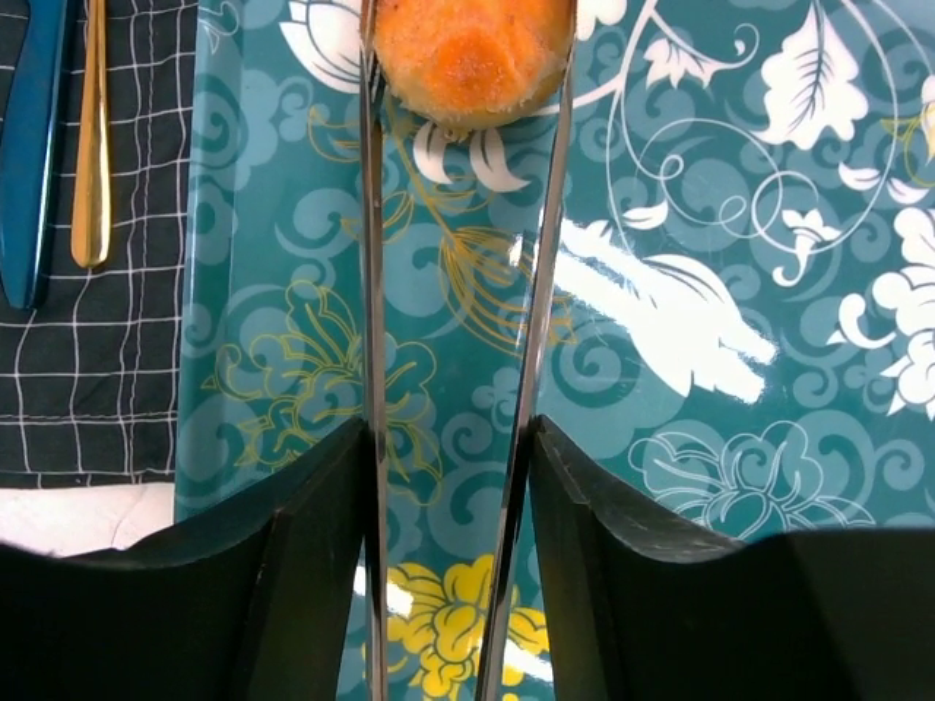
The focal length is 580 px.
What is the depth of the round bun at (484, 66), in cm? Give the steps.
True size ≈ 4.8 cm
Endpoints: (383, 66), (564, 66)
Size in pixels = 564 - 383 = 181 px
Depth = focal length × true size / size in pixels = 580 × 4.8 / 181 = 15.4 cm
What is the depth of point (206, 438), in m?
0.177
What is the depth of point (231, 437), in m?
0.182
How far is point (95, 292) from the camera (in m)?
0.181
